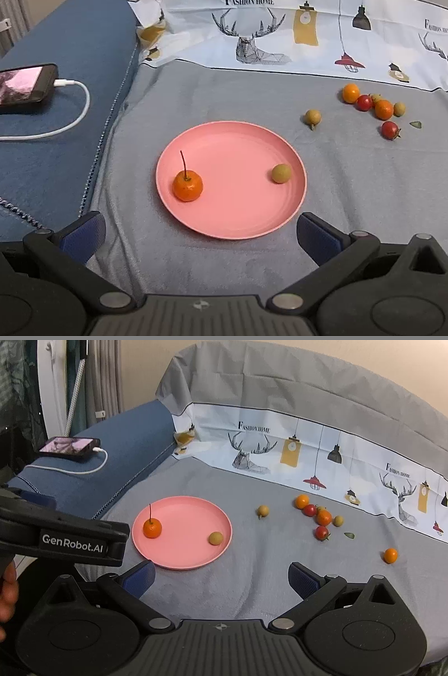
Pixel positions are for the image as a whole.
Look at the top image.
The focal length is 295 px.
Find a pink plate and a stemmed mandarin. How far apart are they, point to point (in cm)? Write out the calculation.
Pink plate: at (231, 215), depth ≈ 36.1 cm
Stemmed mandarin: at (187, 186), depth ≈ 35.9 cm
Gap in the image plane ≈ 6.6 cm
Depth gap = 36.1 − 35.9 = 0.2 cm
Total distance = √(gap in the image plane² + depth gap²) = √(6.6² + 0.2²) = 6.6 cm
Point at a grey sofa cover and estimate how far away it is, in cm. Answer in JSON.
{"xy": [369, 195], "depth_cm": 37.5}
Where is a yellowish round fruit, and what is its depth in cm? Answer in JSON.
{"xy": [281, 174], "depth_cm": 38.8}
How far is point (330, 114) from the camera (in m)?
0.507
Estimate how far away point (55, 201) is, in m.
0.268
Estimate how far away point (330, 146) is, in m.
0.448
